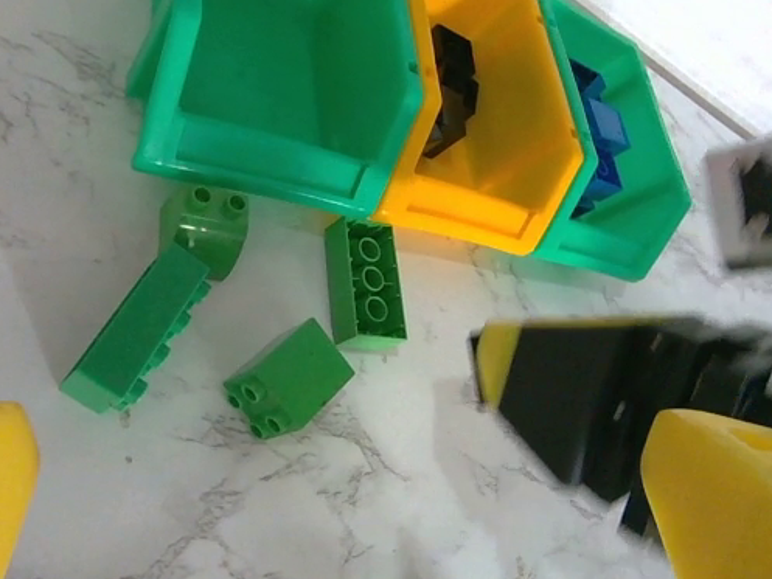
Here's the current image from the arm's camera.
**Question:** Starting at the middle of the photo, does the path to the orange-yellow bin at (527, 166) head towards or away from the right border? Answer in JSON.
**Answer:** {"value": "towards"}

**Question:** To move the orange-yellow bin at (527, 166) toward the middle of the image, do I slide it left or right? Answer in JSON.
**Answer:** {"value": "left"}

